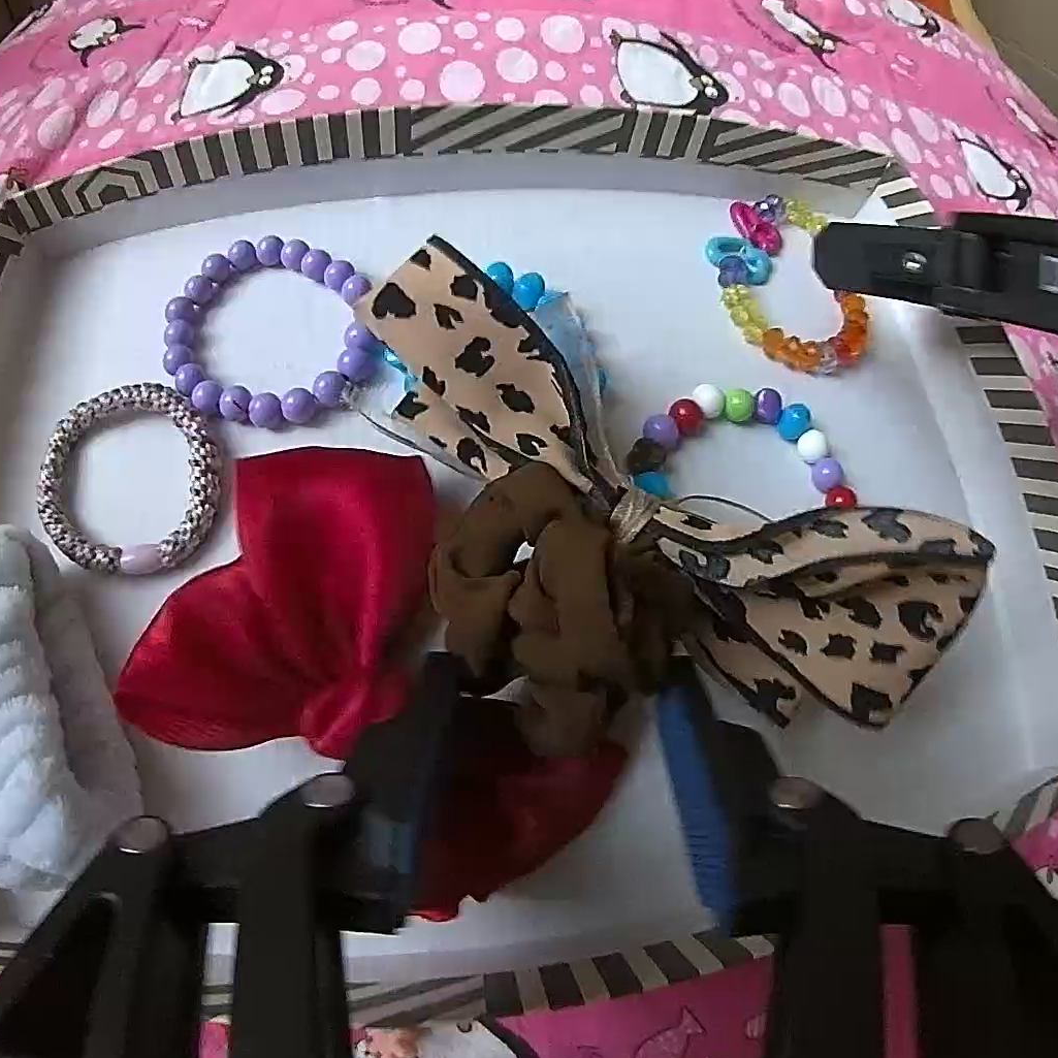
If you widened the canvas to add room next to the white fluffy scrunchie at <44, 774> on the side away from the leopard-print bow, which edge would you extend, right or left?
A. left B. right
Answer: A
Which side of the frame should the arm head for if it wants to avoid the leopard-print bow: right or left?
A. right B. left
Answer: B
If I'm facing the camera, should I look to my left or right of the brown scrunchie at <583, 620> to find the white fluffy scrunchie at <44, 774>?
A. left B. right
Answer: B
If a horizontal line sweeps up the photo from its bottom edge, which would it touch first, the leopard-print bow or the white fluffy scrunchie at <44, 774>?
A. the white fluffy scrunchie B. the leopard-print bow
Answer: A
